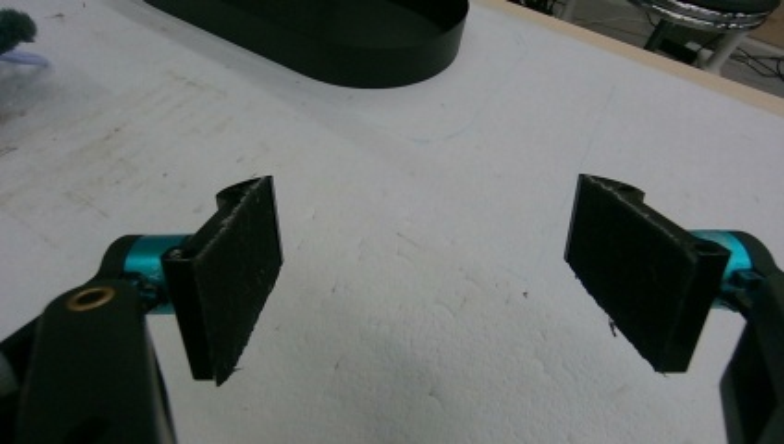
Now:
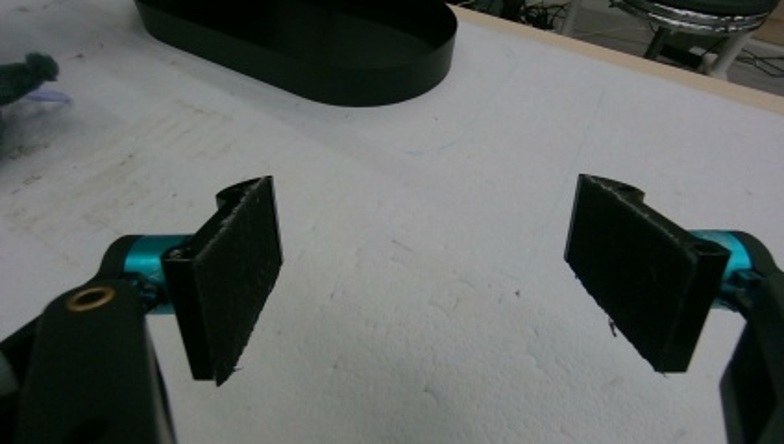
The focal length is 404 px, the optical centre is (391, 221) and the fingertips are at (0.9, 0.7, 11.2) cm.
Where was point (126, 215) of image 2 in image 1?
[112, 195]
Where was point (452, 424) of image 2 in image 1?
[457, 430]
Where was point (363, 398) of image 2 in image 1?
[365, 401]
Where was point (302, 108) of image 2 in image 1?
[302, 86]
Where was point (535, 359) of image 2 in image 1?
[542, 364]
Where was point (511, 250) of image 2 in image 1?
[519, 248]
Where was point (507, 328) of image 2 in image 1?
[514, 330]
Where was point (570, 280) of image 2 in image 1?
[572, 280]
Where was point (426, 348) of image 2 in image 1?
[431, 349]
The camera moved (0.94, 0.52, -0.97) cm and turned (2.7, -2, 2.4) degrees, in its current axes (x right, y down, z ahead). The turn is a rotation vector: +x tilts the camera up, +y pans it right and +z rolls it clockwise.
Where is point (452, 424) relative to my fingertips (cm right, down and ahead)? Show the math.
Same point in image 1: (457, 430)
Lens distortion: small
Corrected for the turn = (457, 430) rotated by (-2.7, 2, -2.4) degrees = (483, 453)
Parallax in x = 483 − 452 = 31 px
Pixels from centre = 483 − 391 = 92 px
Depth = (focal length × move right − pixels from centre × move ahead) / parallax = (404 × 0.94 − 92 × (-0.97)) / 31 = (379.76 − (-89.24)) / 31 = 469 / 31 = 15.1 cm
Right of the camera = (x − centre x) × depth / focal length = (452 − 391) × 15.1 / 404 = 2.3 cm
Down from the camera = (y − centre y) × depth / focal length = (424 − 221) × 15.1 / 404 = 7.6 cm
From the fingertips = (right, down, depth) − fingertips = (2.3, 7.6, 15.1) − (0.9, 0.7, 11.2) = (1.4, 6.9, 3.9) cm
Between the fingers? no
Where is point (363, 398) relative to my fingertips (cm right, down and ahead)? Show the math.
Same point in image 1: (365, 401)
Lens distortion: small
Corrected for the turn = (365, 401) rotated by (-2.7, 2, -2.4) degrees = (387, 425)
Parallax in y = 425 − 398 = 27 px
Pixels from centre = 425 − 221 = 204 px
Depth = (focal length × move down − pixels from centre × move ahead) / parallax = (404 × 0.52 − 204 × (-0.97)) / 27 = (210.08 − (-197.88)) / 27 = 407.96 / 27 = 15.1 cm
Right of the camera = (x − centre x) × depth / focal length = (363 − 391) × 15.1 / 404 = -1.0 cm
Down from the camera = (y − centre y) × depth / focal length = (398 − 221) × 15.1 / 404 = 6.6 cm
From the fingertips = (right, down, depth) − fingertips = (-1.0, 6.6, 15.1) − (0.9, 0.7, 11.2) = (-1.9, 5.9, 3.9) cm
Between the fingers? no
